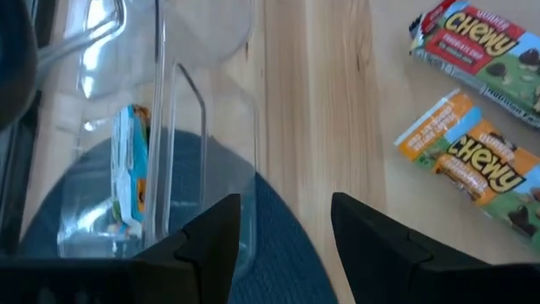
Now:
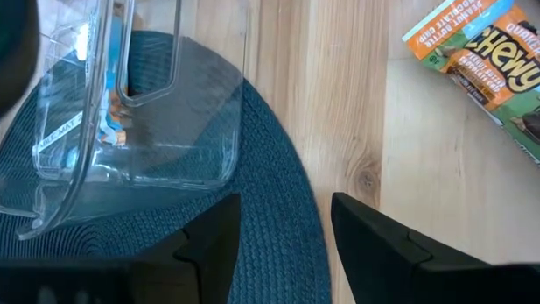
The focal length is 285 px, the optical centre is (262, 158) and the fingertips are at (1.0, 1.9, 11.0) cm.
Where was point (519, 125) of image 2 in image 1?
[507, 222]
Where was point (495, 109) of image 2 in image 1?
[484, 207]
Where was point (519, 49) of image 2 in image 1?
[493, 155]
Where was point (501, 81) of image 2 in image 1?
[484, 182]
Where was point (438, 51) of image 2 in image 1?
[426, 153]
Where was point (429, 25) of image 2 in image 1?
[415, 133]
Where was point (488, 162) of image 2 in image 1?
[487, 249]
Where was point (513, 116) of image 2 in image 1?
[500, 214]
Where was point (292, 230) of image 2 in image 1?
out of view
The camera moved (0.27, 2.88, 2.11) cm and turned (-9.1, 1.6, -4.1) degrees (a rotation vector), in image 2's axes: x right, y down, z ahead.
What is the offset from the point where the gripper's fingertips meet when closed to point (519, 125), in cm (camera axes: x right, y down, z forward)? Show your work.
Match in image 1: (507, 222)
Lens distortion: small
Corrected for the turn = (507, 222) rotated by (9.1, -1.6, 4.1) degrees = (484, 191)
Shift in y = 191 - 125 = 66 px
Pixels from centre = 191 - 158 = 33 px
Depth = (focal length × move down - pixels from centre × move ahead) / shift = (285 × 2.88 - 33 × 2.11) / 66 = (820.8 - 69.63) / 66 = 751.17 / 66 = 11.4 cm
Right of the camera ≈ 10.5 cm
Down from the camera ≈ -1.3 cm
Offset = (right, down, depth) - fingertips = (10.5, -1.3, 11.4) - (1.0, 1.9, 11.0) = (9.5, -3.2, 0.4) cm
Between the fingers? no
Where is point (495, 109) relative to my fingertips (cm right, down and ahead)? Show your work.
Match in image 1: (484, 207)
Lens distortion: small
Corrected for the turn = (484, 207) rotated by (9.1, -1.6, 4.1) degrees = (465, 176)
Shift in y = 176 - 109 = 67 px
Pixels from centre = 176 - 158 = 18 px
Depth = (focal length × move down - pixels from centre × move ahead) / shift = (285 × 2.88 - 18 × 2.11) / 67 = (820.8 - 37.98) / 67 = 782.82 / 67 = 11.7 cm
Right of the camera ≈ 9.8 cm
Down from the camera ≈ -2.0 cm
Offset = (right, down, depth) - fingertips = (9.8, -2.0, 11.7) - (1.0, 1.9, 11.0) = (8.8, -3.9, 0.7) cm
Between the fingers? no
